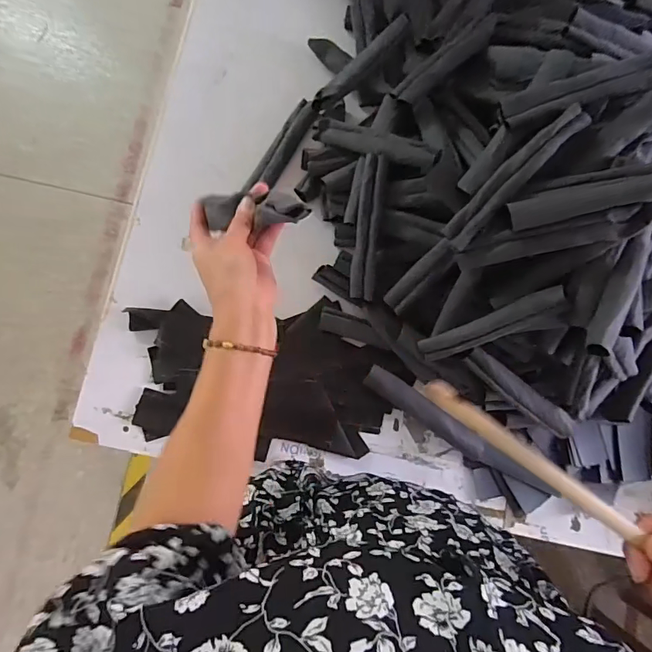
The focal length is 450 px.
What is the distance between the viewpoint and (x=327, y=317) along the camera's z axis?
2.070 feet

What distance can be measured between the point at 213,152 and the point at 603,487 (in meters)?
0.764

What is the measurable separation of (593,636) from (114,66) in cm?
183.3

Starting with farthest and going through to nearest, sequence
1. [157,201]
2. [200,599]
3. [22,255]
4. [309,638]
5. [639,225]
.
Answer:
[22,255] > [157,201] > [639,225] > [200,599] > [309,638]

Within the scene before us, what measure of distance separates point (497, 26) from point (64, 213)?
1265mm

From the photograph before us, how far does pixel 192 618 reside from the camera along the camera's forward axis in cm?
23.8

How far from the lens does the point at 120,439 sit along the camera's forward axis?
62.2cm

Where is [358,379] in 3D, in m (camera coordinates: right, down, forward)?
(0.047, 0.077, 0.649)

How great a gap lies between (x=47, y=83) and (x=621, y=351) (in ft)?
5.660

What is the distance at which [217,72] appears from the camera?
26.48 inches

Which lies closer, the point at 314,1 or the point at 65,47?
the point at 314,1

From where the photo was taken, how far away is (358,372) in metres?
0.649

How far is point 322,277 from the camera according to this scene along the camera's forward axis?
25.29 inches

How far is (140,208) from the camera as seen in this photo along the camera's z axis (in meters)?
0.657

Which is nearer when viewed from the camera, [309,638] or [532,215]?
[309,638]

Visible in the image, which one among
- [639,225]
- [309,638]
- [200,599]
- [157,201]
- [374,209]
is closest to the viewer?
[309,638]

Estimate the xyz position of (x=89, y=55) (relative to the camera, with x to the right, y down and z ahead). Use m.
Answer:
(-0.768, -0.878, 1.461)

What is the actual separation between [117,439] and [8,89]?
1.366m

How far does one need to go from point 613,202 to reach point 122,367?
2.053 ft

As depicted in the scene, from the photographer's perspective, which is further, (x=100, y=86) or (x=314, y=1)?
(x=100, y=86)

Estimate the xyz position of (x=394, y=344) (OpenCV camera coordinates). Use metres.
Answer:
(0.096, 0.026, 0.634)

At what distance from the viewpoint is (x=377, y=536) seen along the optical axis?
1.210 ft

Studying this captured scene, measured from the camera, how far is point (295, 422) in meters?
0.635
